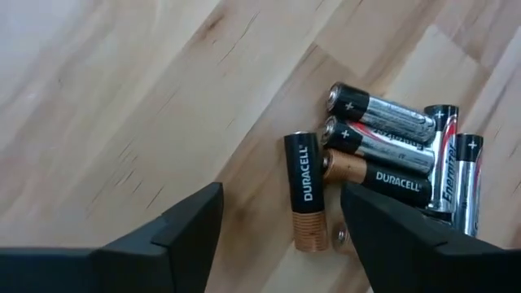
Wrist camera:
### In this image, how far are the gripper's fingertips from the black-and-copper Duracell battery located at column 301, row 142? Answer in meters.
Approximately 0.022m.

